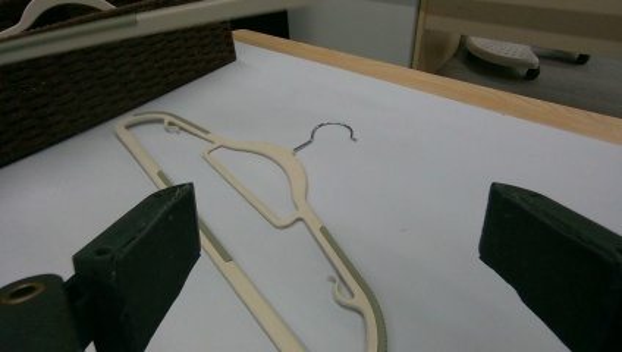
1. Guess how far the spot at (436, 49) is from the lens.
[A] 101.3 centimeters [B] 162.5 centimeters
B
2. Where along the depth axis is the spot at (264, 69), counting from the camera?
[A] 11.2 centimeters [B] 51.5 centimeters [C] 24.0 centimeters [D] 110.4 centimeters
B
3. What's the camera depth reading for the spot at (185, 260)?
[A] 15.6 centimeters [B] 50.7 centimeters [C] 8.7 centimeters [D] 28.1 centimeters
C
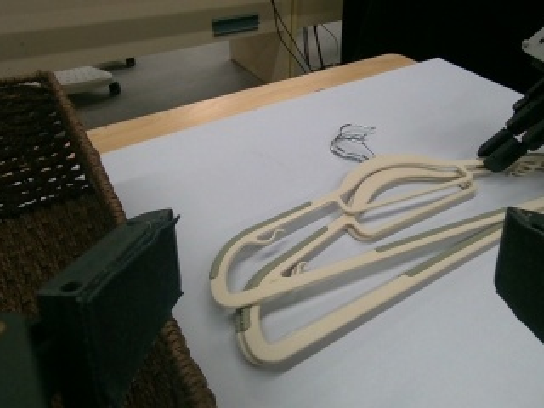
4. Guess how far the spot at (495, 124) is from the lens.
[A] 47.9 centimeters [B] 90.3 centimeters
A
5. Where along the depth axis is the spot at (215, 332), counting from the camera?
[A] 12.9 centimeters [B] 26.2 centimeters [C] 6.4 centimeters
B
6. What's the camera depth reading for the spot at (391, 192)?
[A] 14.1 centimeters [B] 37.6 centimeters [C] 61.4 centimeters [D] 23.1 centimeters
B
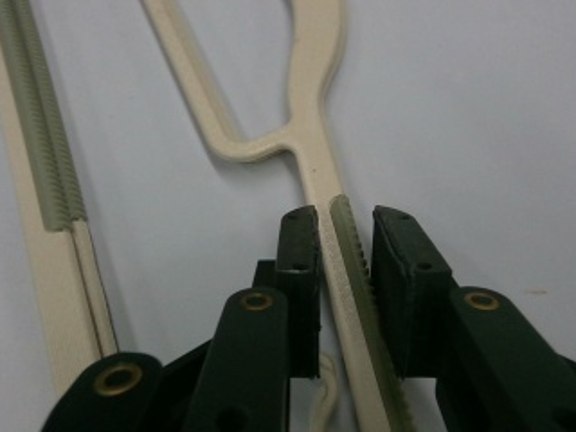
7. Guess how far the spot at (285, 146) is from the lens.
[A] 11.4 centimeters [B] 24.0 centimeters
A
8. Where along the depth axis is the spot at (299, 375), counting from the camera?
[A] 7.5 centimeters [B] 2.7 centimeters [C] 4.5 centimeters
A
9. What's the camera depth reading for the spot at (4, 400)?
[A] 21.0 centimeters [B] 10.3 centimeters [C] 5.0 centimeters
B
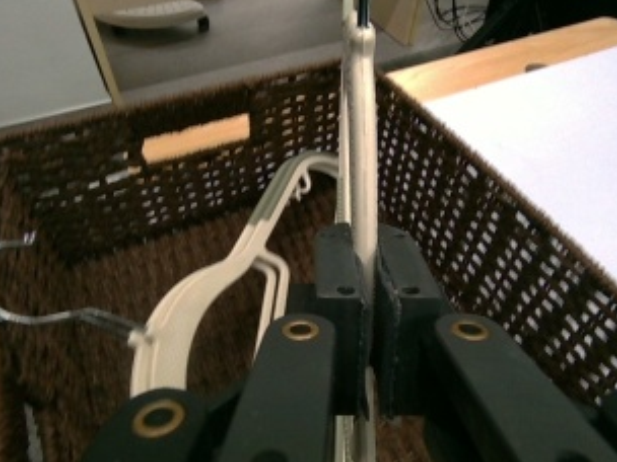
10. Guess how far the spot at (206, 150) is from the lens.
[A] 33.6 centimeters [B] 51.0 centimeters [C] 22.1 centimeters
A
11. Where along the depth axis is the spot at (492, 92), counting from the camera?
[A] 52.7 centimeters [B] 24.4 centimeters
A
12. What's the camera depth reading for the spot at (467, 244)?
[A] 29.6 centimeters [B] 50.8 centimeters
A
